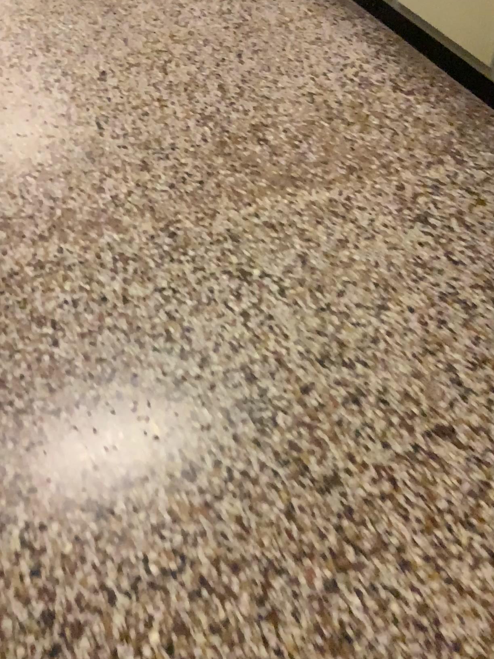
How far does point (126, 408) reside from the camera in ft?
4.64

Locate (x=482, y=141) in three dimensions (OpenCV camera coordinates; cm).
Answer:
(81, -65, 225)

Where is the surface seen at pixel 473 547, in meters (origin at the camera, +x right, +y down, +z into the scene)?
(0.43, 0.42, 1.25)

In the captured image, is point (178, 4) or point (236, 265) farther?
point (178, 4)

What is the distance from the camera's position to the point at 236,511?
4.16ft

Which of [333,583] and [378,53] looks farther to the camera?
[378,53]

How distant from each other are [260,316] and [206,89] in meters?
1.18

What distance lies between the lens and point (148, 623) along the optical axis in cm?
112

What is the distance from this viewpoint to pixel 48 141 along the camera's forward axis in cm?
212

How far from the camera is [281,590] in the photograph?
1171 millimetres

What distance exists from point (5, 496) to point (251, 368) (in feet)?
1.93

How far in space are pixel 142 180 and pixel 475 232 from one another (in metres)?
1.01

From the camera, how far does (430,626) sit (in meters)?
1.15

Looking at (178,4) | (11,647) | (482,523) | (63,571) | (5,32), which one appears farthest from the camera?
(178,4)

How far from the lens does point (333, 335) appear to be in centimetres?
159

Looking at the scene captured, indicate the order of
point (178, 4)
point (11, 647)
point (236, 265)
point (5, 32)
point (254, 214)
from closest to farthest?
point (11, 647) → point (236, 265) → point (254, 214) → point (5, 32) → point (178, 4)

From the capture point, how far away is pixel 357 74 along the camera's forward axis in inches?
100

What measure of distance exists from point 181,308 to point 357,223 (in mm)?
616

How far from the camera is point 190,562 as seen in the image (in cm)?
119

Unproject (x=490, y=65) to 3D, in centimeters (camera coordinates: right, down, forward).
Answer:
(84, -91, 225)

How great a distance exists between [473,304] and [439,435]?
44 cm

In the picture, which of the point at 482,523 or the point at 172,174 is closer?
the point at 482,523

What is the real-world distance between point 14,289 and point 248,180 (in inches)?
31.2
